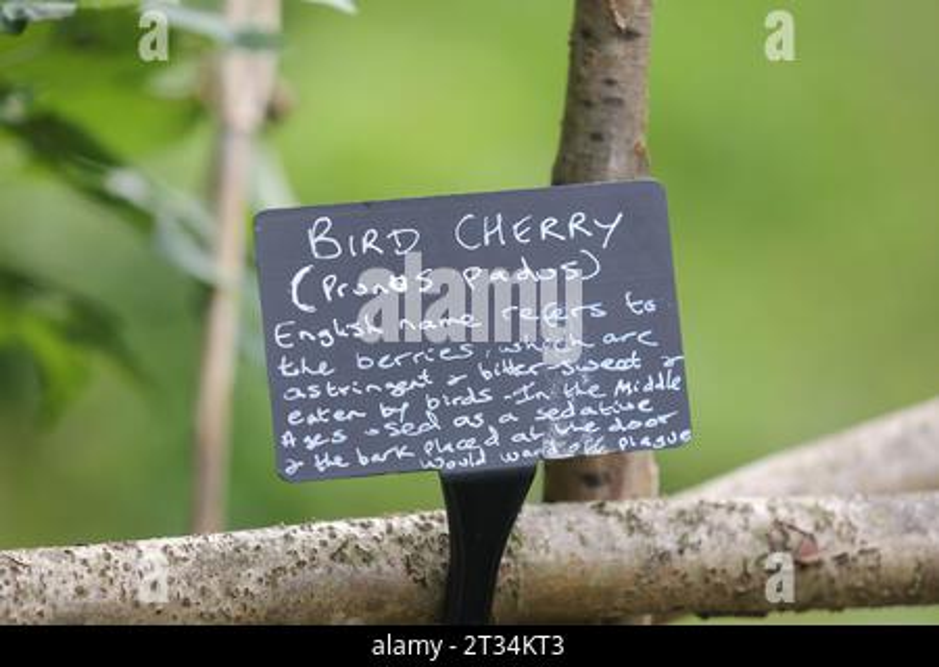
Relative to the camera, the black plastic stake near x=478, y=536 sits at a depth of 30.4 inches.
